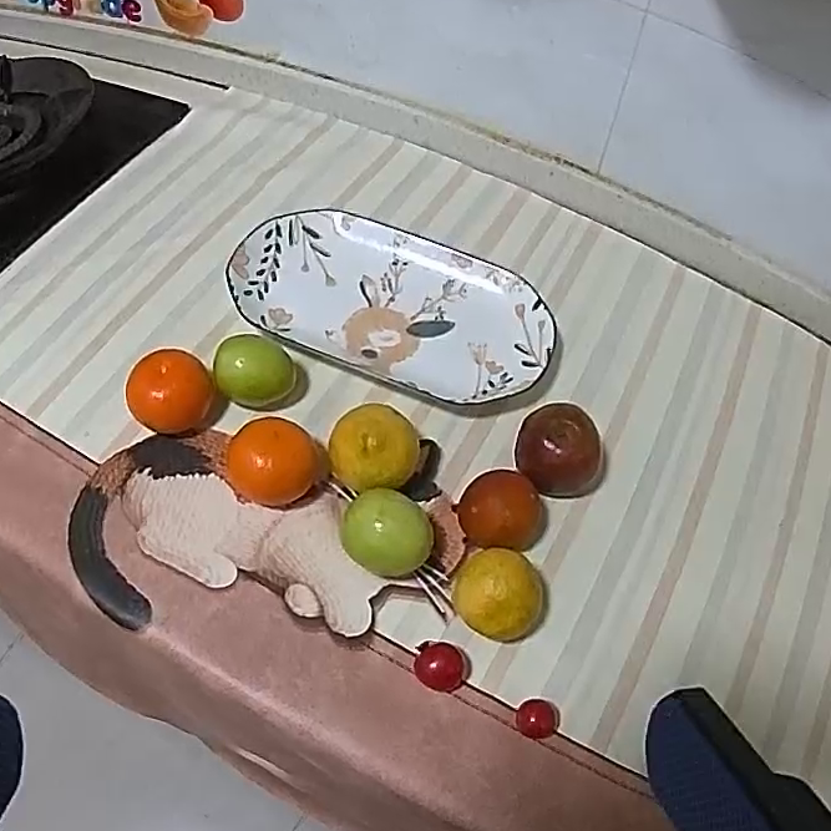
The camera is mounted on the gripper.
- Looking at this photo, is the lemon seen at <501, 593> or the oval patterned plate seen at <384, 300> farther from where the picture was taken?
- I think the oval patterned plate.
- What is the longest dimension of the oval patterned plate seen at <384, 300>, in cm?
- Roughly 28.0 centimetres at its longest.
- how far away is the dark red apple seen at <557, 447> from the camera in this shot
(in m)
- 0.515 metres, roughly.
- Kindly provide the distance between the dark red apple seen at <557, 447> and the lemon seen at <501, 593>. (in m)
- It's about 0.117 metres.
